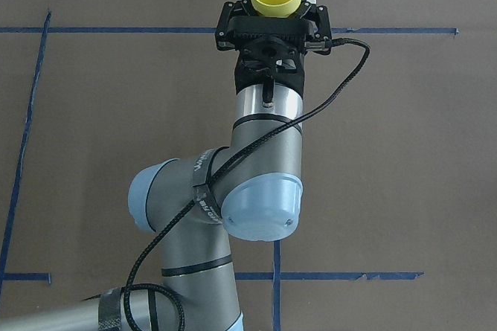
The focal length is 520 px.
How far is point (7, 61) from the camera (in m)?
0.87
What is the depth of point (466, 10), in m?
0.92
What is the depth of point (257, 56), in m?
0.53
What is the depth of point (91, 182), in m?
0.80
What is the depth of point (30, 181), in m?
0.80
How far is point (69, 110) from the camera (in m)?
0.84
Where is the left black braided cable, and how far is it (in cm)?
(138, 254), 76.4 cm
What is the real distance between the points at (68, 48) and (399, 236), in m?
0.62
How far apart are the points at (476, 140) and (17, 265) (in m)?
0.72
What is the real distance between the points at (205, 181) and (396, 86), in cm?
43.5
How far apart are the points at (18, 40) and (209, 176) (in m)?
0.56
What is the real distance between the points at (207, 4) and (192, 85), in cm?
15.5
